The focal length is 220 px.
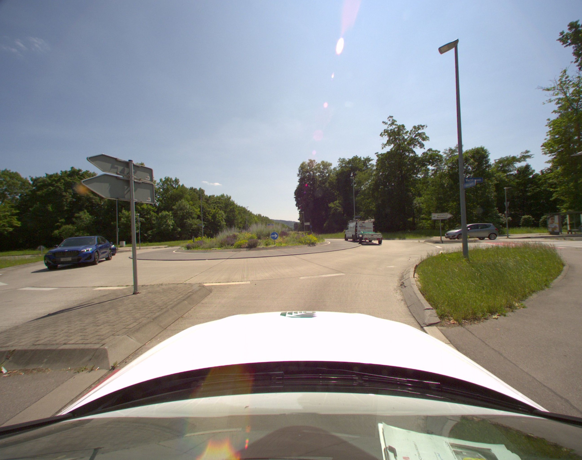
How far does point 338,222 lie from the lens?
2156 inches

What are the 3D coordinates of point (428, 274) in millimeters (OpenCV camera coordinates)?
(3174, 1072, 5176)

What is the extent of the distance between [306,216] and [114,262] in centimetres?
5361

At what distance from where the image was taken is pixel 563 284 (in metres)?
5.06

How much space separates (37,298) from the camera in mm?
5774

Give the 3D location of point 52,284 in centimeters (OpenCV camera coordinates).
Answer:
(-840, 189, 756)

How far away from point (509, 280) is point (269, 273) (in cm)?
611

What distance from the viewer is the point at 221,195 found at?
7890 centimetres

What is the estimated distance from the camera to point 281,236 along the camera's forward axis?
19063 mm

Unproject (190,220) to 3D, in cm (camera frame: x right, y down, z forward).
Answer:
(-2464, -198, 5151)

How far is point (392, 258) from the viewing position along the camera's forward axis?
32.4 ft

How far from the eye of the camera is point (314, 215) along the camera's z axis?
6376 centimetres

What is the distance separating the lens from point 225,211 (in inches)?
3111

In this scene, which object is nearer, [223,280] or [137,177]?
[137,177]

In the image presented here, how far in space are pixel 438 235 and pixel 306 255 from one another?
83.6 feet

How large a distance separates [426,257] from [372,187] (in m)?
33.8

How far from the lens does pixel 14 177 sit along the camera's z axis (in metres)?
46.7

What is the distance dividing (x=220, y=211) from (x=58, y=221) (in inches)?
1331

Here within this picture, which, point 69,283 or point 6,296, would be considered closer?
point 6,296

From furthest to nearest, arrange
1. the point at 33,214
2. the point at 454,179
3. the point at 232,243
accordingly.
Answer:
the point at 33,214
the point at 454,179
the point at 232,243

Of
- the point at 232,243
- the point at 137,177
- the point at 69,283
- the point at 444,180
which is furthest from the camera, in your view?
the point at 444,180

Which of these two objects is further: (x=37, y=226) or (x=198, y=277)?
(x=37, y=226)

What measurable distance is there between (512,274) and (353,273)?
373 centimetres
